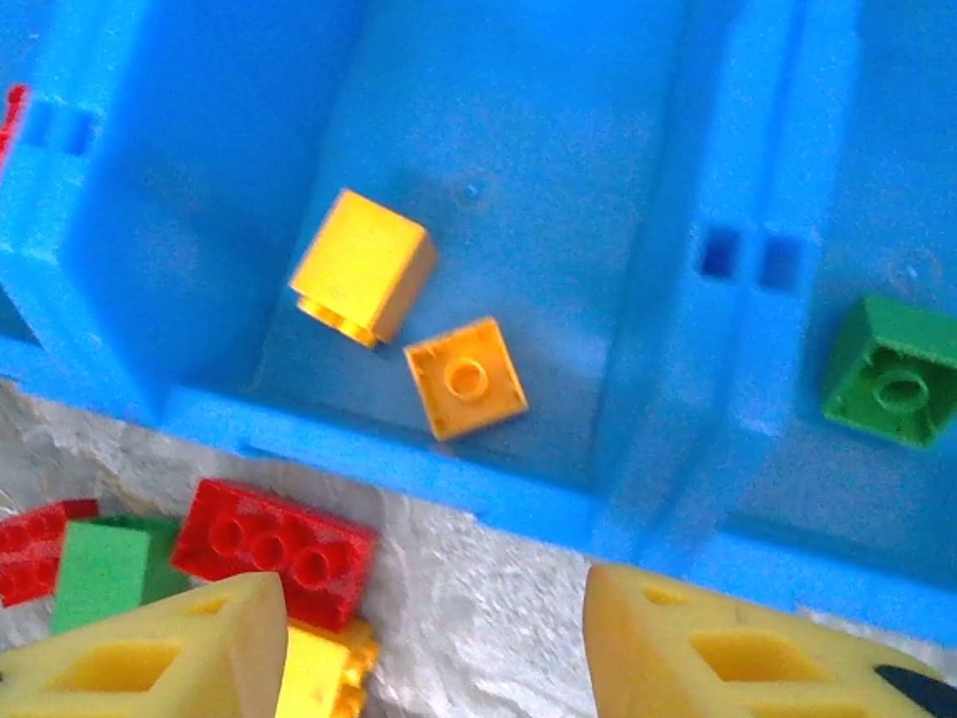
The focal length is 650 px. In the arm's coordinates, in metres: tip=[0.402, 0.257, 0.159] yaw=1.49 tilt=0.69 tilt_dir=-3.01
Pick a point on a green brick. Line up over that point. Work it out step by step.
Green brick: pixel (891, 372)
Going straight down, the gripper lands at: (500, 543)
Offset right in the picture ≈ 0.118 m
Offset up in the picture ≈ 0.049 m
Picture right, in the arm's axes = (cos(yaw), sin(yaw)) = (cos(1.49), sin(1.49)) = (0.081, 0.997)
Picture up, in the arm's axes = (-sin(yaw), cos(yaw)) = (-0.997, 0.081)
Move = offset right · picture right + offset up · picture up = 0.118 · (0.081, 0.997) + 0.049 · (-0.997, 0.081) = (-0.039, 0.122) m
New position = tip + move = (0.402, 0.257) + (-0.039, 0.122) = (0.363, 0.379) m
Distance to move = √((-0.039)² + 0.122²) = 0.128 m
Lined up before moving (within 0.02 m)? 0.128 ≥ 0.02, so no
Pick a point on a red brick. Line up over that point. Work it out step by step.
Red brick: pixel (274, 551)
Going straight down, the gripper lands at: (500, 543)
Offset right in the picture ≈ -0.077 m
Offset up in the picture ≈ -0.001 m
Picture right, in the arm's axes = (cos(yaw), sin(yaw)) = (cos(1.49), sin(1.49)) = (0.081, 0.997)
Picture up, in the arm's axes = (-sin(yaw), cos(yaw)) = (-0.997, 0.081)
Move = offset right · picture right + offset up · picture up = -0.077 · (0.081, 0.997) + (-0.001) · (-0.997, 0.081) = (-0.005, -0.077) m
New position = tip + move = (0.402, 0.257) + (-0.005, -0.077) = (0.397, 0.180) m
Distance to move = √((-0.005)² + (-0.077)²) = 0.077 m
Lined up before moving (within 0.02 m)? 0.077 ≥ 0.02, so no
